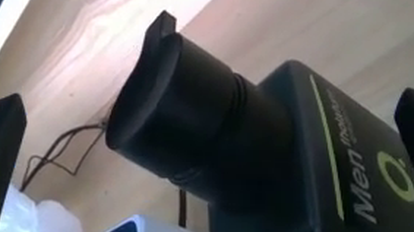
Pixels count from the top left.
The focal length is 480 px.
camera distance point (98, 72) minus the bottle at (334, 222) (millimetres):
510
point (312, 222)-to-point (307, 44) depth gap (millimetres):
225
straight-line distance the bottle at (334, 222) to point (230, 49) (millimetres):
325
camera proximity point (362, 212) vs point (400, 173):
point (362, 212)
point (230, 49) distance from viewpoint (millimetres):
415
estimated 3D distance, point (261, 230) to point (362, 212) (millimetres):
23
